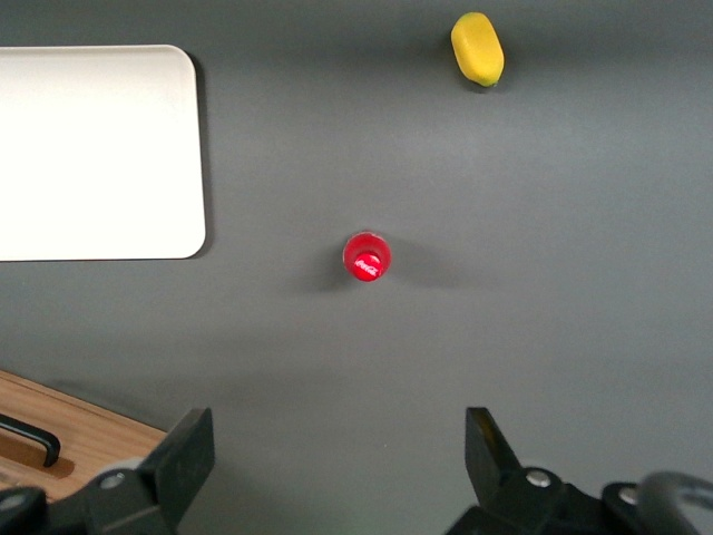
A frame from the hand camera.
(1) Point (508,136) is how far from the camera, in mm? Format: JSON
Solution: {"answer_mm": 558}
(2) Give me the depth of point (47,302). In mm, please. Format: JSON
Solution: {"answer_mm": 581}
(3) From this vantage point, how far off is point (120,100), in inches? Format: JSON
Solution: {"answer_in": 21.5}
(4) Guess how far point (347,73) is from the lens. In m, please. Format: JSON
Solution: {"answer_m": 0.545}
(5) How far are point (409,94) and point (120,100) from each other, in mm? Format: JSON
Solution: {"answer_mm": 370}
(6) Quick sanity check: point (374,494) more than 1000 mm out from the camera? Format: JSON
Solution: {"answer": false}
